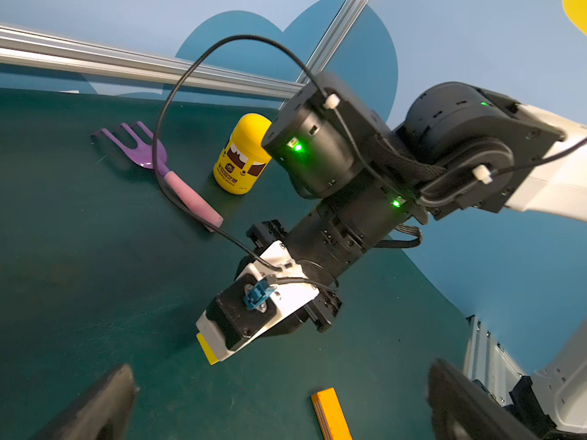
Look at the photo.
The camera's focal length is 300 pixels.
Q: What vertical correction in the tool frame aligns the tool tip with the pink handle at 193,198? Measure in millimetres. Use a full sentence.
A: In the gripper's own frame, the vertical correction needed to align with the pink handle at 193,198 is 99 mm down.
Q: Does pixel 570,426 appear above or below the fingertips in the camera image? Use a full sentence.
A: In the camera image, pixel 570,426 is below the fingertips.
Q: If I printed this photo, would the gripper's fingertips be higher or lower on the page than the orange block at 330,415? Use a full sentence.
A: The gripper's fingertips are higher in the photo.
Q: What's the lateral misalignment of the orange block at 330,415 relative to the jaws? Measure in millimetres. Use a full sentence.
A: The lateral offset of the orange block at 330,415 from the gripper fingertips is 55 mm right.
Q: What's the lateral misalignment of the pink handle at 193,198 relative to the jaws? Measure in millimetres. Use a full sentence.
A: The lateral offset of the pink handle at 193,198 from the gripper fingertips is 118 mm left.
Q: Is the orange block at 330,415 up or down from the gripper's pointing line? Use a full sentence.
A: In gripper coordinates, the vertical direction toward the orange block at 330,415 is down.
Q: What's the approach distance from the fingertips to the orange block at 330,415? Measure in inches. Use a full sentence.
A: The gripper's remaining advance to be level with the orange block at 330,415 is 5.0 in.
